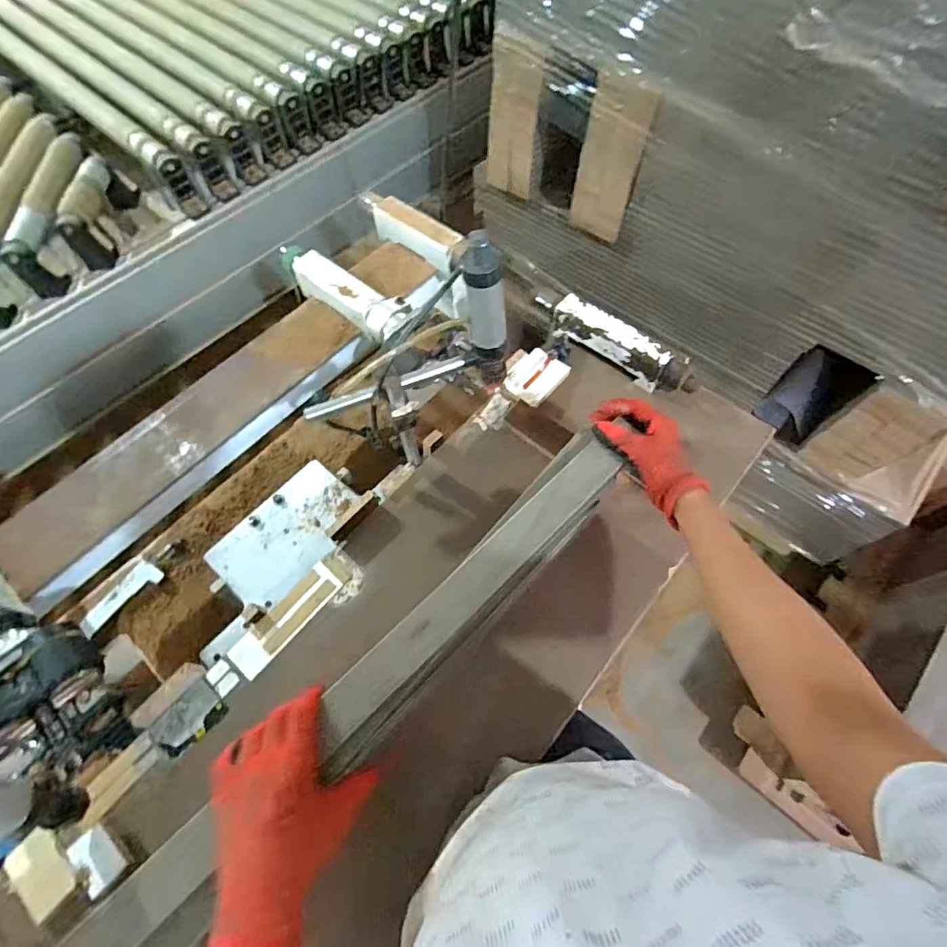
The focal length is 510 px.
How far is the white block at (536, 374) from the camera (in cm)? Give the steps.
Opposite edges: (553, 354), (511, 398)
True span: about 9.8 cm
Span in the image = sqrt((553 - 511)^2 + (398 - 354)^2) = 61 px
Distance = focal length * true span / span in the image = 510 * 9.8 / 61 = 81.9 cm
